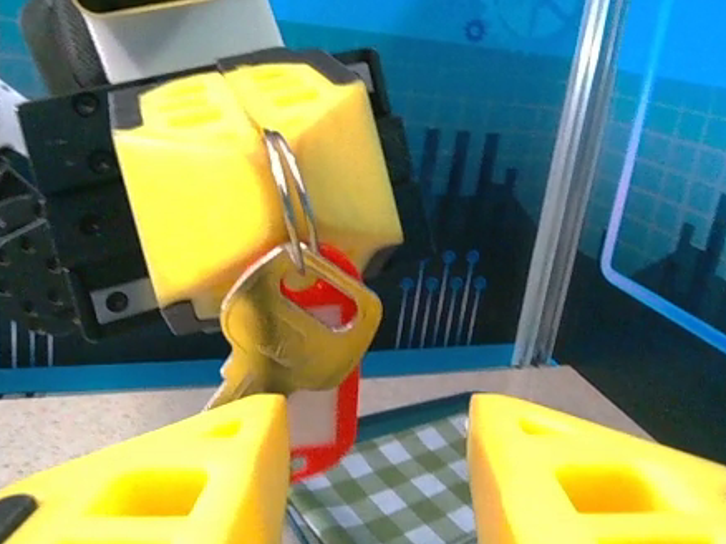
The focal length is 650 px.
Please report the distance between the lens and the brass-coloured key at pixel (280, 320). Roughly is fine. 12 cm
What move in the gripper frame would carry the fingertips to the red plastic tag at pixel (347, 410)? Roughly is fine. left: 1 cm / down: 4 cm / forward: 4 cm
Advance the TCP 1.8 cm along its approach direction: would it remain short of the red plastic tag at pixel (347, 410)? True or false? true
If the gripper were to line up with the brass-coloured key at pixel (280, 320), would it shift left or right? left
